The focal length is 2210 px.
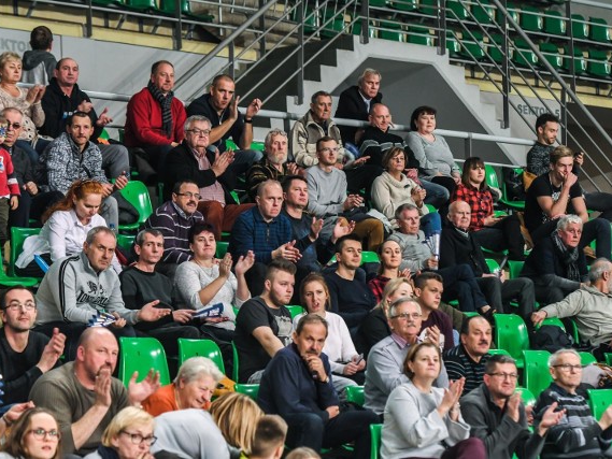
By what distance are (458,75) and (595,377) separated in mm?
7336

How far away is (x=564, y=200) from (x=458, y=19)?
3.30 m

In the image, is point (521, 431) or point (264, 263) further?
point (264, 263)

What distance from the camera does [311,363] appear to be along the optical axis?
10.9 m

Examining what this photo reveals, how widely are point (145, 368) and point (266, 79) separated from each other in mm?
8123

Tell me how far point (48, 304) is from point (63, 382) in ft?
6.43

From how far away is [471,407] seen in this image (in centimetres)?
1141

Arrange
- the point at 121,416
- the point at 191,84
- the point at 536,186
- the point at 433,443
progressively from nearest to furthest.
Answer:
1. the point at 121,416
2. the point at 433,443
3. the point at 536,186
4. the point at 191,84

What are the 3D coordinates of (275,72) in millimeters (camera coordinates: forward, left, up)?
(19581, 266, 1389)

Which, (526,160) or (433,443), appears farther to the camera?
(526,160)

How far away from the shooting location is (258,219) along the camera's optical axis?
45.3ft

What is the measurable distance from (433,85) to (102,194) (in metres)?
7.96

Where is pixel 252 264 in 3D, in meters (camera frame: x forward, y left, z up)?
(13.02, 0.32, -0.21)

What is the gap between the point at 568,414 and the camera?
1205 centimetres

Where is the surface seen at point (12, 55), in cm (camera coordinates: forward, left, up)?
(1456, 193, 115)

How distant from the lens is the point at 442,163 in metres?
17.4

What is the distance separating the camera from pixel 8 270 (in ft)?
42.6

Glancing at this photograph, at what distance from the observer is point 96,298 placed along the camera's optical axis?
458 inches

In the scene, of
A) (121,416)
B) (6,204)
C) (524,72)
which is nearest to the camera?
(121,416)

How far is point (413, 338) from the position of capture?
11.7 meters

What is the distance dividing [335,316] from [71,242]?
157 centimetres

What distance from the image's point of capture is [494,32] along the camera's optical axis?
2426 cm

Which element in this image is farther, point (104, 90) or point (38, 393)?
point (104, 90)
